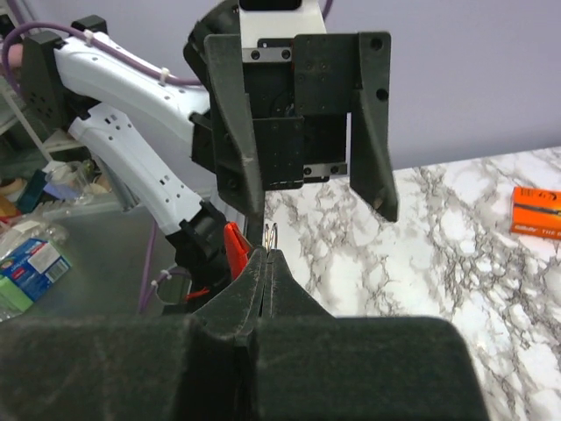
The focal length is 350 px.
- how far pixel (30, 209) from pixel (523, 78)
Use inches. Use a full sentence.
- Pixel (30, 209) and pixel (523, 78) are 88.9in apart.
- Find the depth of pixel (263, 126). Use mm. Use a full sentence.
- From the lens, pixel (263, 126) is about 228mm away.
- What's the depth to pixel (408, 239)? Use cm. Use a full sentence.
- The z-distance from the camera to pixel (408, 239) is 60.3cm.
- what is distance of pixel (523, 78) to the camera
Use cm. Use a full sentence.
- In camera coordinates, pixel (523, 78) has a depth of 68.2cm.
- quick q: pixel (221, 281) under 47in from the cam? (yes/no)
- yes
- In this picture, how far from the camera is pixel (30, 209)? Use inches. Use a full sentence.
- Pixel (30, 209) is at a depth of 74.5in.
